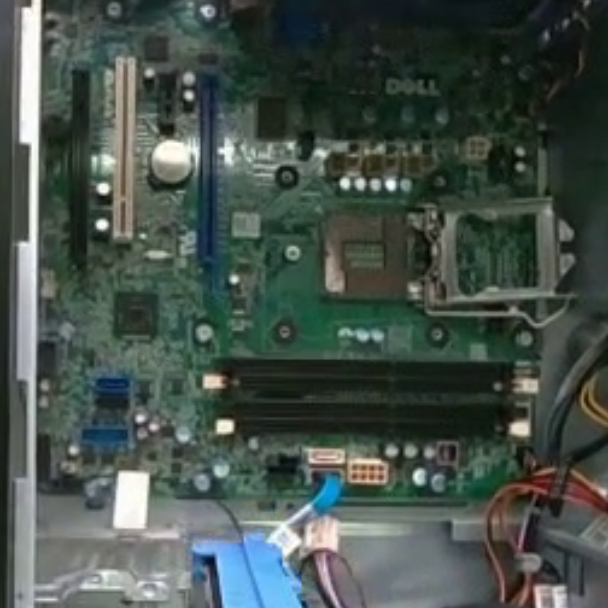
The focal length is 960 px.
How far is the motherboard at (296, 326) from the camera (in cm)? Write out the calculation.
Physical size ≈ 21.9 cm
Edges: (292, 498), (305, 47)
Apparent size = √((305 - 292)² + (498 - 47)²) = 451 px
Distance from the camera = focal length · physical size / apparent size = 960 · 21.9 / 451 = 46.6 cm
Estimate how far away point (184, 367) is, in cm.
45.9
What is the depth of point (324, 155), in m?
0.463
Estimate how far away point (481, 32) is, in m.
0.466
